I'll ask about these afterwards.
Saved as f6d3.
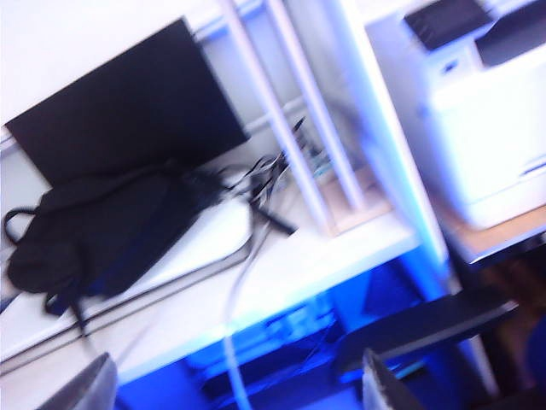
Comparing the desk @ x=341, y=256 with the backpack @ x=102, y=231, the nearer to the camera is the desk.
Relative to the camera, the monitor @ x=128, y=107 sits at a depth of 976 mm.
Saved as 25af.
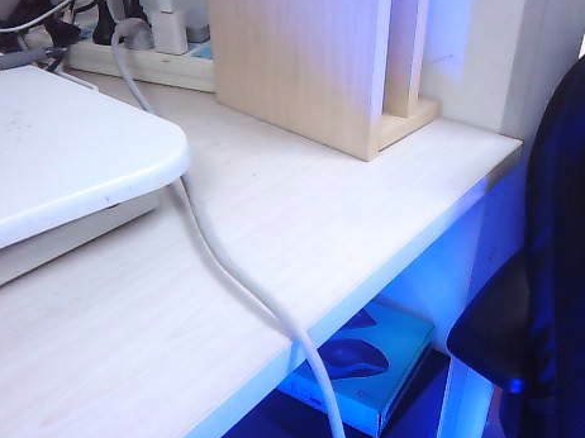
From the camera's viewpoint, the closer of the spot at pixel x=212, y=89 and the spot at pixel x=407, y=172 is the spot at pixel x=407, y=172.
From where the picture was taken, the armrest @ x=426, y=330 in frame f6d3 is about 545 mm away.
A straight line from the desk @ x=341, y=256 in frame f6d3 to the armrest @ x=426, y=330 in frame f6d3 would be 165 mm long.
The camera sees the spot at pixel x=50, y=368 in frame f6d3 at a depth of 748 mm.
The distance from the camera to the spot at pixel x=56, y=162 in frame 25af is 378 mm.
